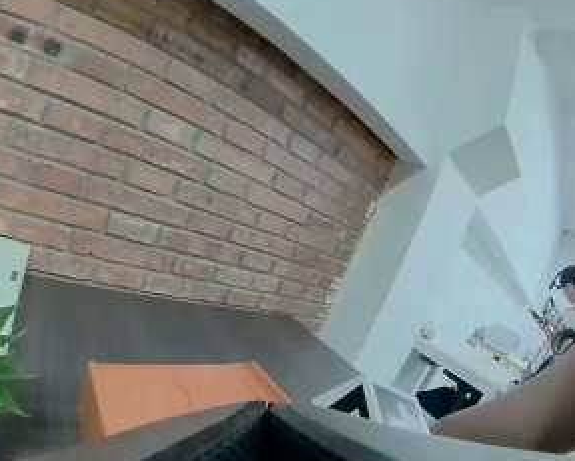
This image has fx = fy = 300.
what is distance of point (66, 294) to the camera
51.6 centimeters
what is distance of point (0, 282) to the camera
34.0 centimeters
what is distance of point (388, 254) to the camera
106.9 centimeters
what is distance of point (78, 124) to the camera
51.0 centimeters
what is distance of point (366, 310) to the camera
106.5 centimeters
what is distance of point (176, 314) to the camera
66.0 centimeters
